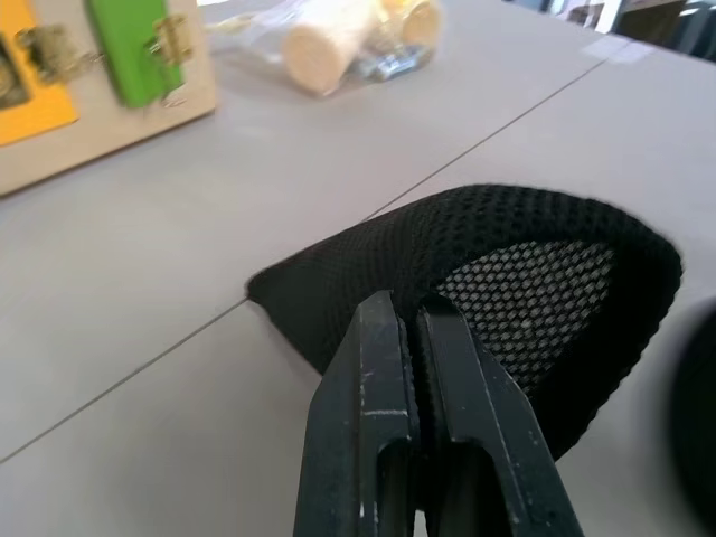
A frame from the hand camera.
depth check: the spot at 510,384 beyond the spot at 172,94?
=> no
depth check: the spot at 402,393 beyond the spot at 52,422?
=> no
depth check: the spot at 699,79 beyond the spot at 359,69?
=> yes
Range to the spot at 521,219 in meters? Leave out the unit.
=> 0.094
How much is the distance from the spot at 402,393 to the spot at 172,94 in meters? Leave out the unit.
=> 0.292
Between the spot at 521,219 and the spot at 699,79, how far is it in meters? Leave out the unit.
=> 0.511
